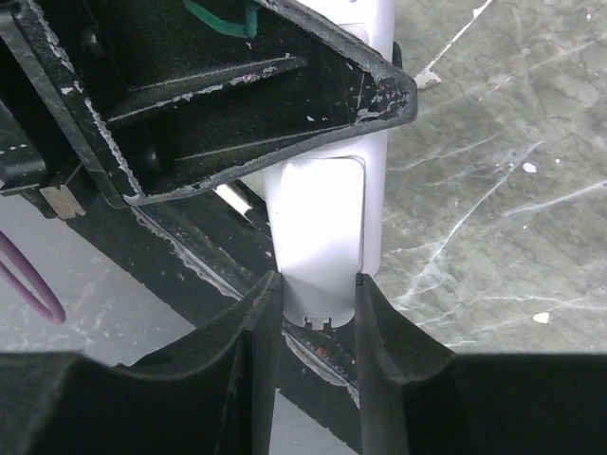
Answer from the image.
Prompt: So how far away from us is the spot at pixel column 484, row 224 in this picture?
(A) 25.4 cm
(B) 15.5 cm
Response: A

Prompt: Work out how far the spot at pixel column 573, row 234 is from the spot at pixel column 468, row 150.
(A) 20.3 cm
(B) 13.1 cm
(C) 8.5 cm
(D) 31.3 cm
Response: C

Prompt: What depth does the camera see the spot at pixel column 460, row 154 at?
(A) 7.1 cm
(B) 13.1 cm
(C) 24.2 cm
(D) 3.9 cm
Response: C

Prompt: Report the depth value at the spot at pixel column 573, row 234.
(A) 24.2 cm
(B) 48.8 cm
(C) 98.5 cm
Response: A

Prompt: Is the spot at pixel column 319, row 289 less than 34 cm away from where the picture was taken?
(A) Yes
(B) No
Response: A

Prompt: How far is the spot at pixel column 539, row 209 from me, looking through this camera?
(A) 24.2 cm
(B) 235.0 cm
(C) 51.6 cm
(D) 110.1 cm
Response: A

